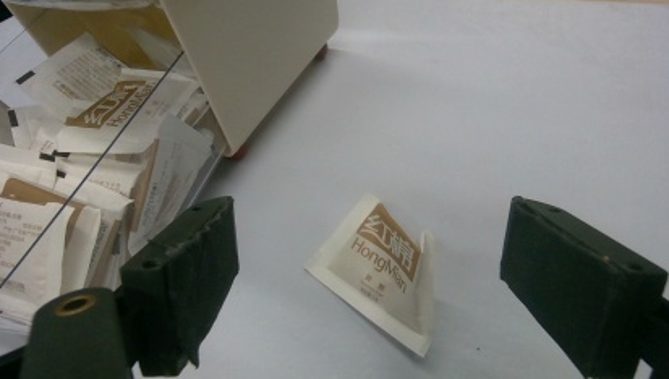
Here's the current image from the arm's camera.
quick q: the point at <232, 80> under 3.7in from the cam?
No.
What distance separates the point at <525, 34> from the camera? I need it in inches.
Looks like 11.1in.
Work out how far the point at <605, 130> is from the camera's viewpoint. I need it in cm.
About 20.7cm from the camera.
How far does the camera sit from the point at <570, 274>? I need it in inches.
It's about 2.8in away.
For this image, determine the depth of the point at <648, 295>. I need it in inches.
The point at <648, 295> sits about 2.4in away.
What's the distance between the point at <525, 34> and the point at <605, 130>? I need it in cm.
11.6cm or so.
